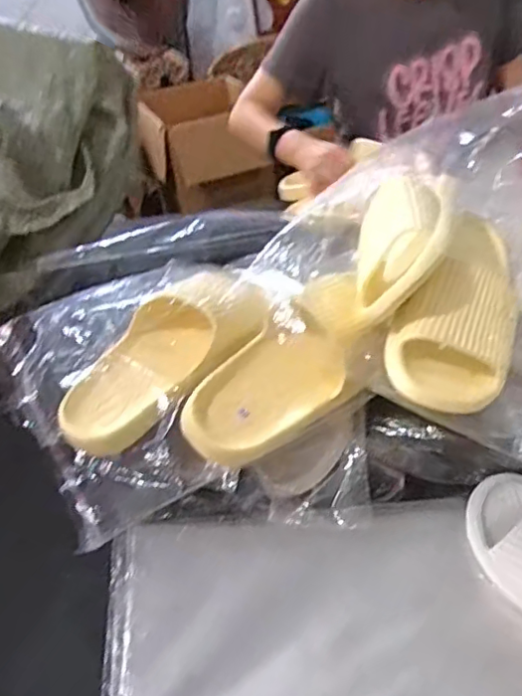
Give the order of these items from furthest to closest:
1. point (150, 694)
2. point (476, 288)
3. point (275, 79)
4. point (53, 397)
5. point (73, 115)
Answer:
point (275, 79), point (73, 115), point (53, 397), point (476, 288), point (150, 694)

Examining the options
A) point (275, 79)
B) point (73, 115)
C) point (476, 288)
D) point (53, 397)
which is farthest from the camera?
point (275, 79)

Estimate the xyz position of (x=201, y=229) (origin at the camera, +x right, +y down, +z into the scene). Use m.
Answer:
(-0.064, -0.129, 0.653)

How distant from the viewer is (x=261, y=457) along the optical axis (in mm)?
492

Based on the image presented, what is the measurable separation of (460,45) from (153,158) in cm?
128.7

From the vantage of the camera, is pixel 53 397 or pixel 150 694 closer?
pixel 150 694

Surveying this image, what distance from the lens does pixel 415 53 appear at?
3.695 feet

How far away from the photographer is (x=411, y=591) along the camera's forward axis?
45.3 cm

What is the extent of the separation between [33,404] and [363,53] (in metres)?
0.928

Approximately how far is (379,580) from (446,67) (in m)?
1.023

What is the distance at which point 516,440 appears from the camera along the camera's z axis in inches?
17.13

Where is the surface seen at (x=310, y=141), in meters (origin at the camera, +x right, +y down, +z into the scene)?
(0.086, -0.347, 1.007)

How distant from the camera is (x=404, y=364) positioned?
1.539ft

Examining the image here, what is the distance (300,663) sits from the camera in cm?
42.5

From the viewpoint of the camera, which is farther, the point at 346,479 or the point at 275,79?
the point at 275,79

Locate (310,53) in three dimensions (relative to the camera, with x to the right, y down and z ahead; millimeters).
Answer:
(96, -548, 1124)

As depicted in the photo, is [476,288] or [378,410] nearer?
[476,288]

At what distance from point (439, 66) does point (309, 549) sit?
3.297 ft

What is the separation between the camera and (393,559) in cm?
47.2

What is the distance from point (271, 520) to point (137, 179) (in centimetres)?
188.4

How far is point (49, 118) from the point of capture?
2.458 feet

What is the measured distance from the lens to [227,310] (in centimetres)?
52.1

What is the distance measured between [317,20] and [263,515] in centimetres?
95.5
